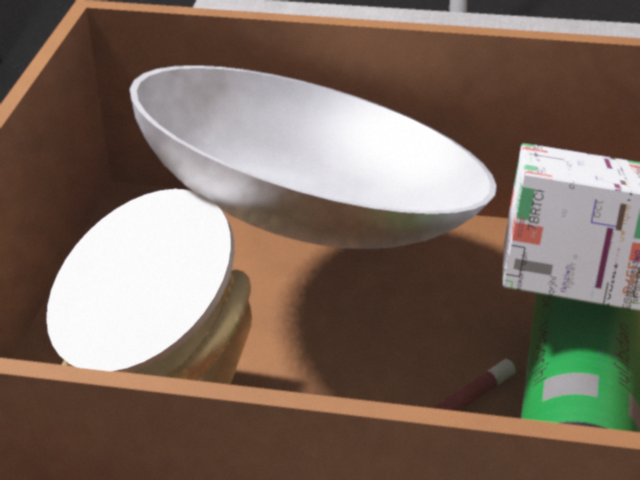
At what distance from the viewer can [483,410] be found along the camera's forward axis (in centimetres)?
66.6

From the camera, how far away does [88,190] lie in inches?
31.27

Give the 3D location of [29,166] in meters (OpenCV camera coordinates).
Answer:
(-0.148, -0.038, 0.704)

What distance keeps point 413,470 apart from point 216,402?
0.077 metres

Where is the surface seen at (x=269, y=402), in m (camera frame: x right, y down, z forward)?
(-0.019, 0.060, 0.506)

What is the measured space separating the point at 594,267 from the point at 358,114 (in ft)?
0.607

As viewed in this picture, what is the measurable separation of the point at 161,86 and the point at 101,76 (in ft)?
0.386

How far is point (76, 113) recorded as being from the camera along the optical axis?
0.763 meters

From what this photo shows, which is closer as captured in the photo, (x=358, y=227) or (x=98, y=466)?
(x=98, y=466)

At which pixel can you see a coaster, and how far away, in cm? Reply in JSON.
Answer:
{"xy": [141, 282], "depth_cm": 59.8}

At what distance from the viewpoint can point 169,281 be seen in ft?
1.935

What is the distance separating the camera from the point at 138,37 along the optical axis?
768mm

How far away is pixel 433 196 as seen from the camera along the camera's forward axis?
27.22 inches

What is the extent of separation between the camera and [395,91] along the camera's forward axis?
756mm

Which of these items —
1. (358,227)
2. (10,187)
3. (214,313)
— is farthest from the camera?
(10,187)

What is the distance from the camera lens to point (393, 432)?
501 millimetres

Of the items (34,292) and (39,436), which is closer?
(39,436)

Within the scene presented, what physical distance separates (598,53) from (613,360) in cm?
18.2
